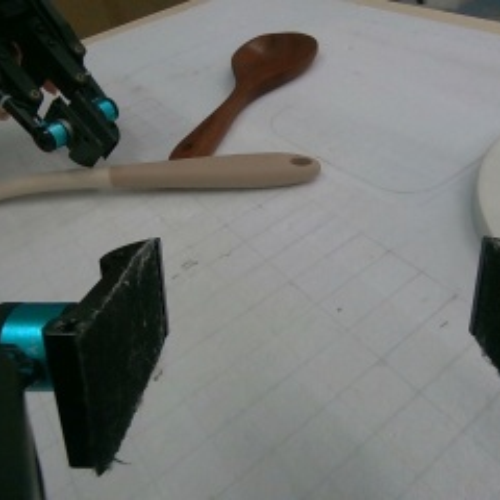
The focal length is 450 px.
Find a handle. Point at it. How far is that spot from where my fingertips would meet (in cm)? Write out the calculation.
Where the fingertips would meet: pixel (309, 275), depth ~ 11.2 cm
Handle: pixel (259, 169), depth ~ 26.9 cm
Ahead = object depth - fingertip depth = 26.9 - 11.2 = 15.7 cm
Right of the fingertips ~ -1.7 cm
Down from the fingertips ~ -5.3 cm
Total distance = sqrt(ahead**2 + right**2 + down**2) = sqrt(15.7**2 + (-1.7)**2 + (-5.3)**2) = 16.7 cm
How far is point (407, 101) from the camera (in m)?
0.329
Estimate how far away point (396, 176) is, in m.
0.267
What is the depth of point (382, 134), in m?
0.302
